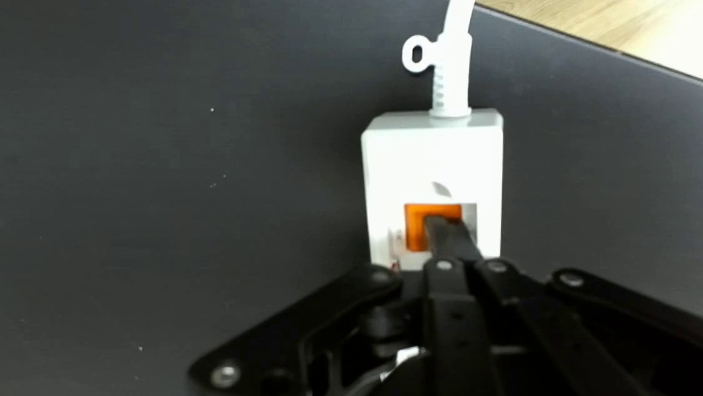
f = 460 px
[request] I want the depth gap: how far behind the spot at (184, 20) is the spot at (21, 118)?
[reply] 0.045 m
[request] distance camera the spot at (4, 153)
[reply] 0.265 m
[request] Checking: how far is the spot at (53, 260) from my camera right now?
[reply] 0.287 m
